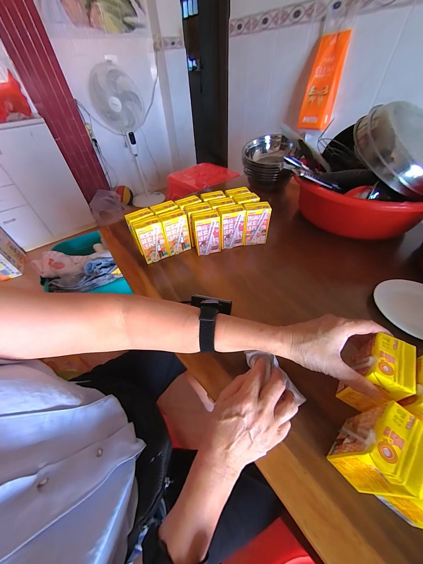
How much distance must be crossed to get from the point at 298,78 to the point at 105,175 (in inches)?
75.85

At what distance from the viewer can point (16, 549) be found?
5.89 inches

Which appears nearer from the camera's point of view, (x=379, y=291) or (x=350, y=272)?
(x=379, y=291)

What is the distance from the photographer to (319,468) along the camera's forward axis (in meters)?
0.26

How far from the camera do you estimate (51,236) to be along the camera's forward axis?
1.96m

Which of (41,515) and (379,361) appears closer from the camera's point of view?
(41,515)

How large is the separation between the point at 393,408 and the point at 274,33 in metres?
1.77

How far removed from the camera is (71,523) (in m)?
0.19

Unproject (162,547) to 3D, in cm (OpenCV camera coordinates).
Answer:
(-5.3, 28.6, 21.7)

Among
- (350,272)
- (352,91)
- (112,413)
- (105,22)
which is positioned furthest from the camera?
(105,22)

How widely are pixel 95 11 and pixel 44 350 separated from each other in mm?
2832

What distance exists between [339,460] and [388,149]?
0.63 meters

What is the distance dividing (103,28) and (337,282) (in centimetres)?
276.5

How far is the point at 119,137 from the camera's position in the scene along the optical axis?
6.719 feet

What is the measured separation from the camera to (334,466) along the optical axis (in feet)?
0.83

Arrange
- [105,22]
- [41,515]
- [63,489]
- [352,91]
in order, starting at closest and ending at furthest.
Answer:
[41,515] → [63,489] → [352,91] → [105,22]

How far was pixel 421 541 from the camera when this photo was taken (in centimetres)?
21.9

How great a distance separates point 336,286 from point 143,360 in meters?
0.57

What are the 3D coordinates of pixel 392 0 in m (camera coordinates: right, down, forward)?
(0.679, -1.059, 0.758)

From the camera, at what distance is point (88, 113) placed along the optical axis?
1896 mm

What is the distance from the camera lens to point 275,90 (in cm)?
137.4

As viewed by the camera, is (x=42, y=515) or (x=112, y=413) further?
(x=112, y=413)

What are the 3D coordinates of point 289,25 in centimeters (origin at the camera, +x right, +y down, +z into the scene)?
(40.4, -132.4, 104.2)
